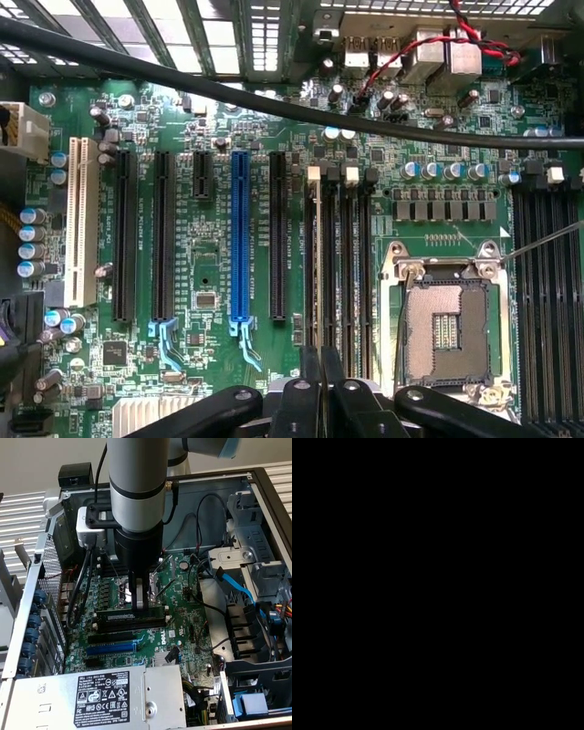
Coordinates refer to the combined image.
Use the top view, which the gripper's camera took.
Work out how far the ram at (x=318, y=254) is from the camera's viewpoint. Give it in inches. 7.8in or so.
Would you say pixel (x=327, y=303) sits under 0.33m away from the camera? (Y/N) Y.
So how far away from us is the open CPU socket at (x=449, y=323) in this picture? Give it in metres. The depth is 0.204m.
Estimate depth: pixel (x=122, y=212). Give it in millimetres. Maybe 192mm.
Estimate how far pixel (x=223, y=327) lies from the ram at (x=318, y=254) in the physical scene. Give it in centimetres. approx 6.5cm
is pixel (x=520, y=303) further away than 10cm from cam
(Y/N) Y.
